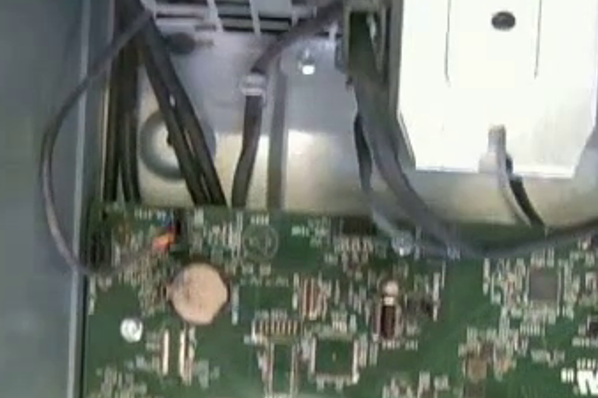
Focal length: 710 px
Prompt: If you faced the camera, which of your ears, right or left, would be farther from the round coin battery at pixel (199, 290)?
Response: Left.

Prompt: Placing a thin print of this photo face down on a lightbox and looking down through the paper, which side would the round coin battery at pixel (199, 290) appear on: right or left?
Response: Right.

